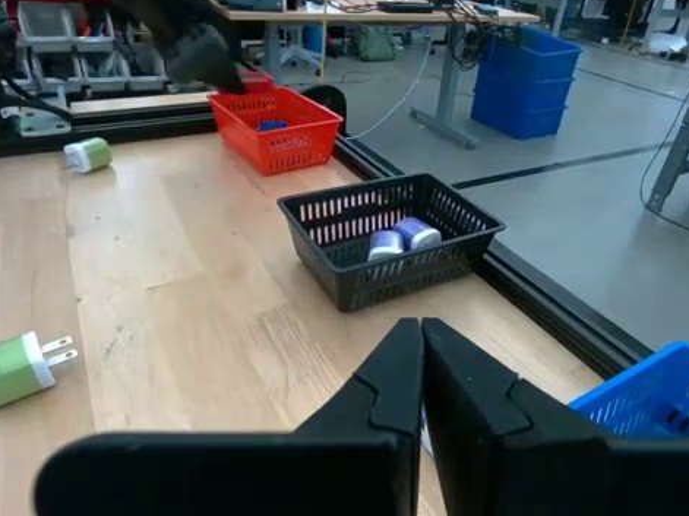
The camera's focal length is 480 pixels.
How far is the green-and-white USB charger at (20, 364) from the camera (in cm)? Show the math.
True size: about 3.3 cm
Edges: (11, 339), (32, 392)
Size in the image = sqrt((32 - 11)^2 + (392 - 339)^2) = 57 px
Depth = focal length * true size / size in the image = 480 * 3.3 / 57 = 27.8 cm
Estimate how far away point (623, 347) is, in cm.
32.0
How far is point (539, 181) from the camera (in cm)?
240.9
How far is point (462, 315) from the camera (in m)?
0.367
